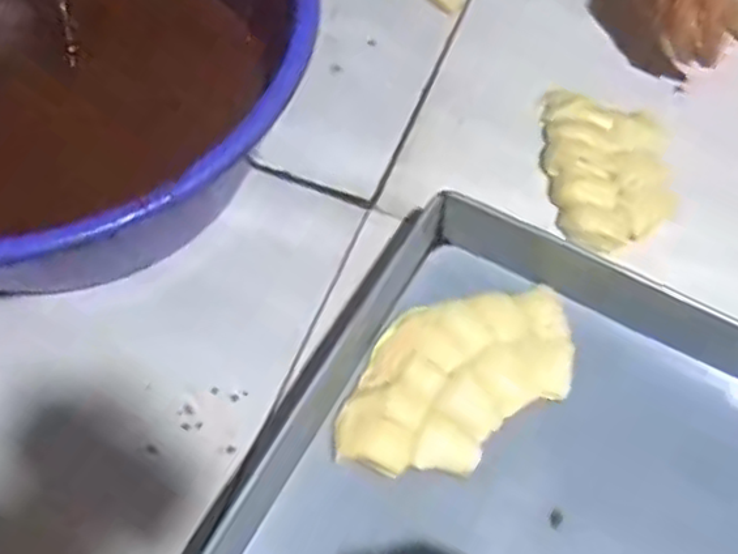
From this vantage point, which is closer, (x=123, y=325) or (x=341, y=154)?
(x=123, y=325)

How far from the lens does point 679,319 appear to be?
2.034 ft

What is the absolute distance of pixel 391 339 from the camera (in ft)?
1.943

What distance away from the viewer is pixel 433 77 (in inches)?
29.08

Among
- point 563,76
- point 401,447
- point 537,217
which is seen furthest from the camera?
point 563,76

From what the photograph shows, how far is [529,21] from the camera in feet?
2.519

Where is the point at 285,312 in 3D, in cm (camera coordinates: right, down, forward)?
(-6.4, 2.7, 61.5)

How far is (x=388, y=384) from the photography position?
56.7cm

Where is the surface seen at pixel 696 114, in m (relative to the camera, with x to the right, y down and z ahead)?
(0.302, -0.150, 0.728)

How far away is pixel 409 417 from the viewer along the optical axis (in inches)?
21.79

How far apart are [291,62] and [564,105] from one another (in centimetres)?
27.5

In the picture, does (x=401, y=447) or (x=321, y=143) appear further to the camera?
(x=321, y=143)

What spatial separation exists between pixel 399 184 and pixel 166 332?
0.226 m

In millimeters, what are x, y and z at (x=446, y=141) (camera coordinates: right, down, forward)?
(68, -119, 703)

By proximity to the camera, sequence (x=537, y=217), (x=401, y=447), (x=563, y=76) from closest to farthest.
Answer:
(x=401, y=447)
(x=537, y=217)
(x=563, y=76)

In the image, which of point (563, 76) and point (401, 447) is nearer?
point (401, 447)

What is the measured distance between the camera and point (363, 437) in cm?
55.0

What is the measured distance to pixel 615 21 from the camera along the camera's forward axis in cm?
75.7

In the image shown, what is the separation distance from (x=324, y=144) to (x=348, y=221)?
0.254ft

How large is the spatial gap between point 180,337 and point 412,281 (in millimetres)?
180

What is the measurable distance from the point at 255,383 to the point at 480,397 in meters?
0.164

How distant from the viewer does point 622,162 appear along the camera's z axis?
652 millimetres

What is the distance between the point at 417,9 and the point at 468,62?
7.8 centimetres
